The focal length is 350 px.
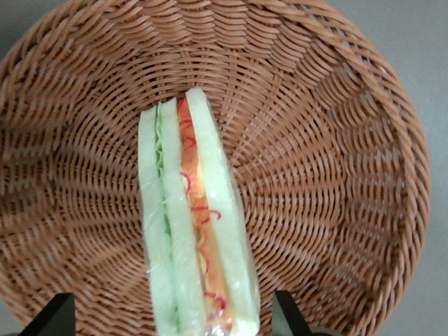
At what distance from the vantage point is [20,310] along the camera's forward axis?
9.47 inches

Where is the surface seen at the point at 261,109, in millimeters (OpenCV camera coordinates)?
(26, -40, 242)

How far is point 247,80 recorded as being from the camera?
237mm

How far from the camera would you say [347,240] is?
26.0 centimetres

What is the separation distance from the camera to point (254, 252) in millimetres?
266

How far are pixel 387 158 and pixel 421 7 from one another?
11.3 cm

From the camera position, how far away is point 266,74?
23.8 centimetres

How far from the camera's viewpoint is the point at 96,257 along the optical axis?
0.275 metres

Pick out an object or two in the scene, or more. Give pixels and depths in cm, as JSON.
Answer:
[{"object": "sandwich", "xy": [194, 228], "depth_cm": 17.8}, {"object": "basket", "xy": [347, 166], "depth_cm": 25.2}]

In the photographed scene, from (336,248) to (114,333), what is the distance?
0.602 feet

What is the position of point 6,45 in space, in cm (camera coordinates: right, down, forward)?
(-15.7, -8.9, 24.9)

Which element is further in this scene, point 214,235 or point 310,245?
point 310,245

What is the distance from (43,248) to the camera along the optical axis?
0.259m

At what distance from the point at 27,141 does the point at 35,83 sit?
45 millimetres

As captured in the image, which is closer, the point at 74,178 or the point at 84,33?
the point at 84,33

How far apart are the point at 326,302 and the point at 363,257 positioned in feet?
0.149

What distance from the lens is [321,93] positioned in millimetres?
234

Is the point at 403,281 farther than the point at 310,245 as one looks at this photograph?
No
